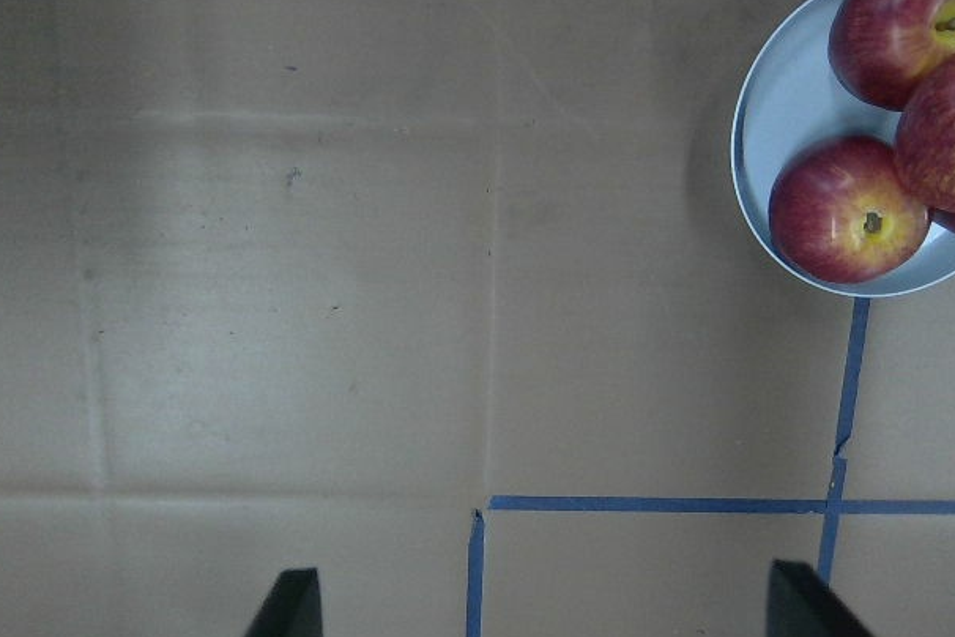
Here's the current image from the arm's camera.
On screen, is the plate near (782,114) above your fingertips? yes
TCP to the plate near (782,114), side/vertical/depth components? 16.1 cm to the right, 15.3 cm up and 28.1 cm forward
